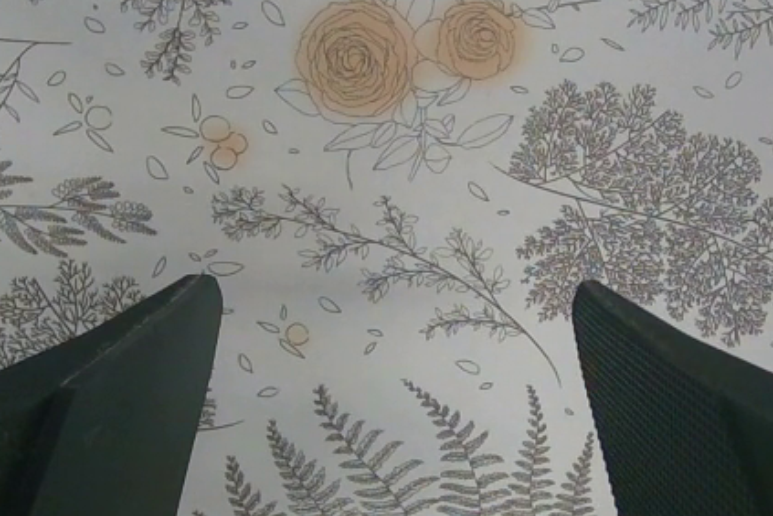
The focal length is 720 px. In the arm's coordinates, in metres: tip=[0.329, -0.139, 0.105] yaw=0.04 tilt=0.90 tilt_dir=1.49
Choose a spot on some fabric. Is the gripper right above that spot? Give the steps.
Fabric: at (404, 48)
Spot straight below the gripper: (354, 267)
Offset right in the picture ~ 0.016 m
Offset up in the picture ~ 0.072 m
Picture right, in the arm's axes = (cos(yaw), sin(yaw)) = (cos(0.04), sin(0.04)) = (0.999, 0.040)
Picture up, in the arm's axes = (-sin(yaw), cos(yaw)) = (-0.040, 0.999)
Move = offset right * picture right + offset up * picture up = 0.016 * (0.999, 0.040) + 0.072 * (-0.040, 0.999) = (0.013, 0.073) m
Target = tip + move = (0.329, -0.139) + (0.013, 0.073) = (0.342, -0.066) m
Length of the move = sqrt(0.013**2 + 0.073**2) = 0.074 m
Lined up (within 0.02 m)? 0.074 >= 0.02, so no
